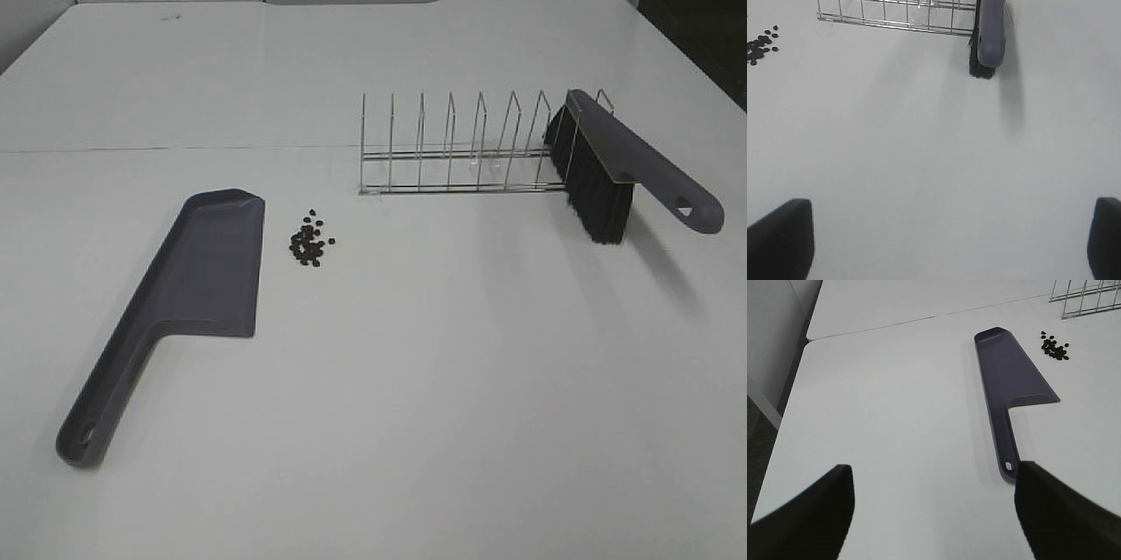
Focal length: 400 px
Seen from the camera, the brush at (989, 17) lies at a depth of 42.9 cm.
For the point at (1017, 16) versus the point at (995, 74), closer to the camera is the point at (995, 74).
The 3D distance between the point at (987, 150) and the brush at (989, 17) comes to 15.3 cm.
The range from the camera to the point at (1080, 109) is 52.2 cm.
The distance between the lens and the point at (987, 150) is 47.1 cm.
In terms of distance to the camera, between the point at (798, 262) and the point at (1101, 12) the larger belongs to the point at (1101, 12).
